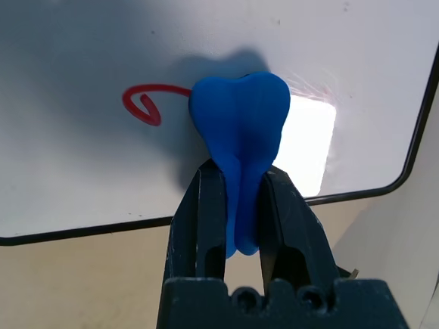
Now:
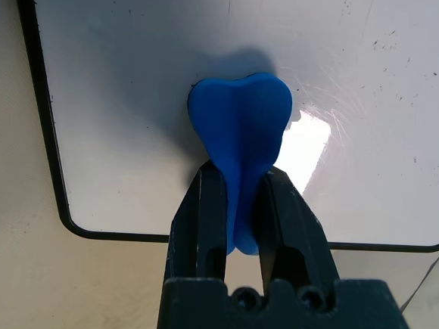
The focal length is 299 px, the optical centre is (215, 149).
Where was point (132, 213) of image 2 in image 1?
[52, 207]
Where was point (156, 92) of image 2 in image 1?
[24, 75]
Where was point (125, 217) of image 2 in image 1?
[46, 212]
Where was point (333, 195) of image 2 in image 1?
hidden
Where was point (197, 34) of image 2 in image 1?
[41, 5]
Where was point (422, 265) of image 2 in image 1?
out of view
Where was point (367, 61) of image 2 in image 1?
out of view
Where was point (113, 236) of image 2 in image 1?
[44, 234]
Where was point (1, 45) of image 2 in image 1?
out of view
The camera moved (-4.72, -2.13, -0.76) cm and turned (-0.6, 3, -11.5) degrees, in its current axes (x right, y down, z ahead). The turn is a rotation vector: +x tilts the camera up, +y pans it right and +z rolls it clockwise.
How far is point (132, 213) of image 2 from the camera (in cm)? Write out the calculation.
In image 1: (52, 207)
Lens distortion: small
With the camera's turn undone = (52, 207) rotated by (0.6, -3, 11.5) degrees = (23, 169)
Parallax in x = 23 - 132 = -109 px
Pixels from centre = 23 - 215 = -192 px
Depth = (focal length * move right - pixels from centre * move ahead) / parallax = (299 * (-4.72) - (-192) * (-0.76)) / (-109) = (-1411.28 - 145.92) / (-109) = -1557.2 / (-109) = 14.3 cm
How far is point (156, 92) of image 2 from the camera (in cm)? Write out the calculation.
In image 1: (24, 75)
Lens distortion: small
With the camera's turn undone = (24, 75) rotated by (0.6, -3, 11.5) degrees = (21, 29)
Parallax in x = 21 - 156 = -135 px
Pixels from centre = 21 - 215 = -194 px
Depth = (focal length * move right - pixels from centre * move ahead) / parallax = (299 * (-4.72) - (-194) * (-0.76)) / (-135) = (-1411.28 - 147.44) / (-135) = -1558.72 / (-135) = 11.5 cm
